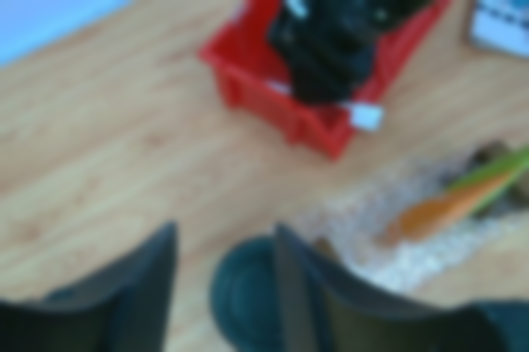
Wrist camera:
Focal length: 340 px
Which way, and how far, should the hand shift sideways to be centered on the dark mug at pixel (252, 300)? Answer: 2.5 cm to the right
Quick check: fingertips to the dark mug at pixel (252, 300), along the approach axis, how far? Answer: approx. 4.4 cm
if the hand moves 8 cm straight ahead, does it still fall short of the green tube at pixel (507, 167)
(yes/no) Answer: no
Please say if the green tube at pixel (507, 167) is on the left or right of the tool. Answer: right
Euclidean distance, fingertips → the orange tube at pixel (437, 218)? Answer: approx. 16.0 cm
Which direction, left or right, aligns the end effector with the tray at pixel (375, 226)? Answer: right
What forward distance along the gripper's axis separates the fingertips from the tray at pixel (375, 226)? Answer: approx. 11.0 cm
